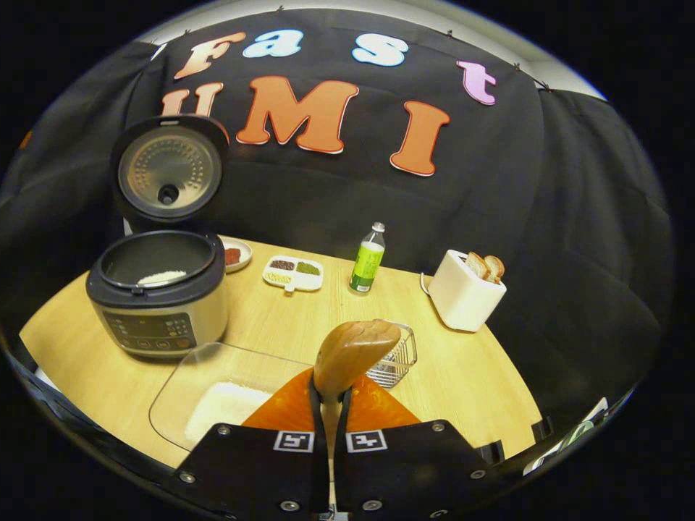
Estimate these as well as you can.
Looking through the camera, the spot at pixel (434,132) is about 0.609 m away.
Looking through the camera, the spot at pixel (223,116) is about 0.544 m away.
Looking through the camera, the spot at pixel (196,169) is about 0.297 m away.
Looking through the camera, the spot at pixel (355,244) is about 0.802 m away.
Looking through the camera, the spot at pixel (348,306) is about 0.543 m away.
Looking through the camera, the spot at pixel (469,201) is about 0.717 m away.
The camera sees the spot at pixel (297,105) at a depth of 0.550 m.
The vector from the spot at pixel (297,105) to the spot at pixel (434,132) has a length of 0.443 m.
